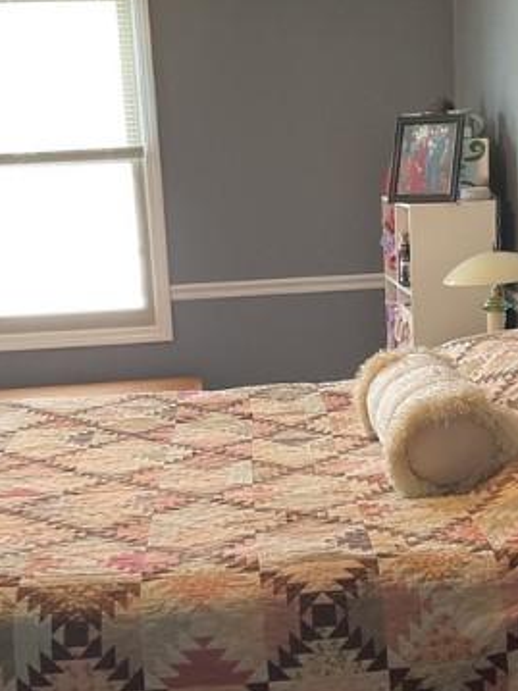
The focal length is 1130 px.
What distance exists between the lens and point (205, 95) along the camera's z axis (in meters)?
4.86

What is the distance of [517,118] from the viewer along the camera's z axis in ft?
13.4

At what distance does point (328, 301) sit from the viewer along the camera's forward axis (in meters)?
5.02

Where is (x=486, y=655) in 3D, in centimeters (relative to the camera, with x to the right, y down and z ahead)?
(36, 50, 178)

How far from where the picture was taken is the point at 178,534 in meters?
2.08

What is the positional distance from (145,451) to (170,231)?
230 centimetres

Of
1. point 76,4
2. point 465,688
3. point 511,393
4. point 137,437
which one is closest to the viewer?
point 465,688

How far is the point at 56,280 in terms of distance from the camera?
16.5 feet

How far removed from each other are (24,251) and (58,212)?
0.23m

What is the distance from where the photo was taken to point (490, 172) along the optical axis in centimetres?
441

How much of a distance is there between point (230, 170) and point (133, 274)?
0.62 m

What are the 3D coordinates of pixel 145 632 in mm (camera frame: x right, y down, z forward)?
(-178, 452, 1775)

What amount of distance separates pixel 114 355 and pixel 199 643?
10.9 feet

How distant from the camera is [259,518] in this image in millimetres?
2149

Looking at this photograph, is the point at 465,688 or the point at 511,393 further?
the point at 511,393

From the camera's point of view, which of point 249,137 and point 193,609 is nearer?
point 193,609

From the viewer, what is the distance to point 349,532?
2.01 m

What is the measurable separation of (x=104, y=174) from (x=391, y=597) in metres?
3.47

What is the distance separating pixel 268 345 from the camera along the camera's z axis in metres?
5.04

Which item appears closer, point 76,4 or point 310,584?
point 310,584

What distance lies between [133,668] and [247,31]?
11.7 ft

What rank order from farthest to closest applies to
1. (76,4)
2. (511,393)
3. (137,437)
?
(76,4)
(137,437)
(511,393)

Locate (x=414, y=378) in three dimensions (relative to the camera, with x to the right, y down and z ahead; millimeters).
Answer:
(337, 71, 2416)
